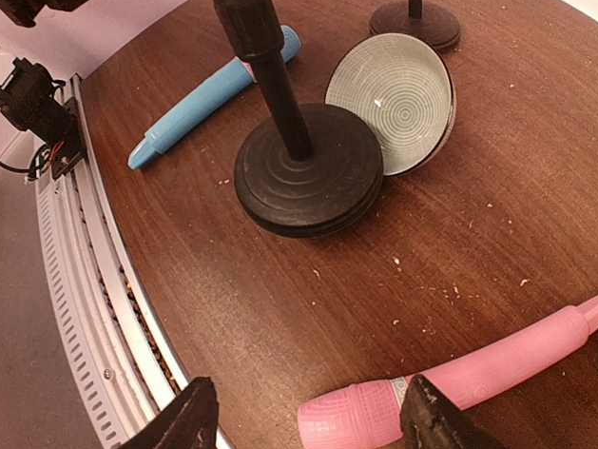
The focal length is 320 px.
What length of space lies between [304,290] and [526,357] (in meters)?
0.16

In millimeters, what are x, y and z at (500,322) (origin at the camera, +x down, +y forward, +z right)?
(70, 192, 143)

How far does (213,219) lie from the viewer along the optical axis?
28.3 cm

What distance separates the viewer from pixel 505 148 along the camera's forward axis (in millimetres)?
240

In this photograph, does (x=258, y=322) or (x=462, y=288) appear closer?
(x=462, y=288)

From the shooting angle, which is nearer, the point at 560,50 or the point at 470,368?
the point at 470,368

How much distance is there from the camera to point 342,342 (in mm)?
216

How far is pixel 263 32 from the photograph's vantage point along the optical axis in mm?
134

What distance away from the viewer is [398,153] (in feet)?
0.73

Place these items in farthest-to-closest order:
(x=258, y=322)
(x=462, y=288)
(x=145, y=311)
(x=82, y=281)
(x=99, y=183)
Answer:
(x=99, y=183)
(x=82, y=281)
(x=145, y=311)
(x=258, y=322)
(x=462, y=288)

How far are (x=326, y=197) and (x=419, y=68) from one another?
0.394 ft

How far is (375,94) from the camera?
232mm

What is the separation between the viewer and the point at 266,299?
9.53 inches

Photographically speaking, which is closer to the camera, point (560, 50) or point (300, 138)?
point (300, 138)

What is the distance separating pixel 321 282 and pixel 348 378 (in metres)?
0.07

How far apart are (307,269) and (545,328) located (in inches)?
7.03

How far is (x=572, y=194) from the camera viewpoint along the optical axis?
8.19 inches

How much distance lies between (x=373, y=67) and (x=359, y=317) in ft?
0.62

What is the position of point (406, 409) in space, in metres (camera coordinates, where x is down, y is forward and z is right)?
(0.057, 0.085, 0.033)

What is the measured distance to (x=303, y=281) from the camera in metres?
0.24

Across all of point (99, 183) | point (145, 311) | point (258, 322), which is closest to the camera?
point (258, 322)

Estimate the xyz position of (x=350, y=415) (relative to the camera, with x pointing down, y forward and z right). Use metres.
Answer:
(0.108, 0.159, 0.029)

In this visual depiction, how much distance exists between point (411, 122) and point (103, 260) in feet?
1.06
